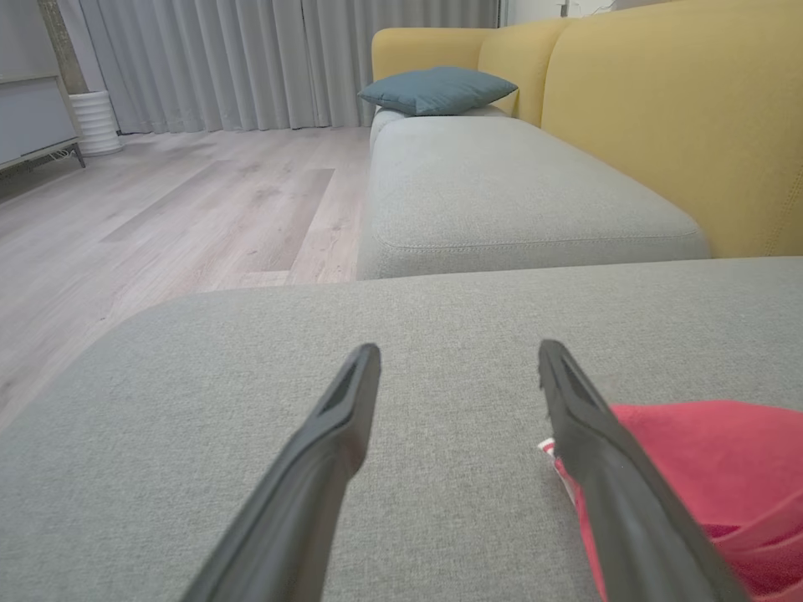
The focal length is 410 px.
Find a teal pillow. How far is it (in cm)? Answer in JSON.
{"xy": [444, 90], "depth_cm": 151.4}
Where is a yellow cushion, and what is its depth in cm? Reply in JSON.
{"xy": [790, 111], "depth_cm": 54.3}
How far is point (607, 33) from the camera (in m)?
1.029
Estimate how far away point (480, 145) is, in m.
0.992
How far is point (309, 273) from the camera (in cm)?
122.2
